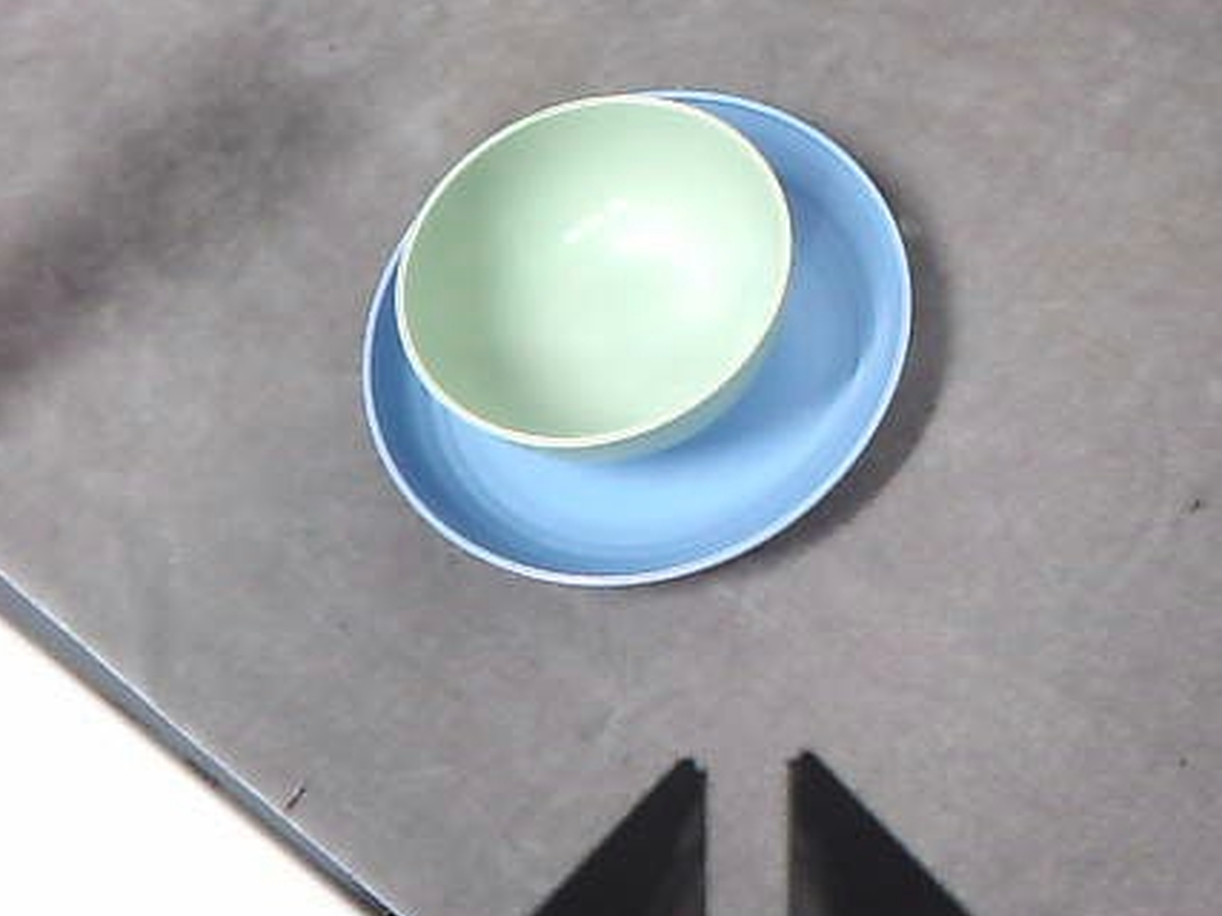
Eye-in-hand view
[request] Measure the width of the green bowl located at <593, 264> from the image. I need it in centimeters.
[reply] about 14 cm
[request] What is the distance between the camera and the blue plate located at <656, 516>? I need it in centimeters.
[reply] about 45 cm
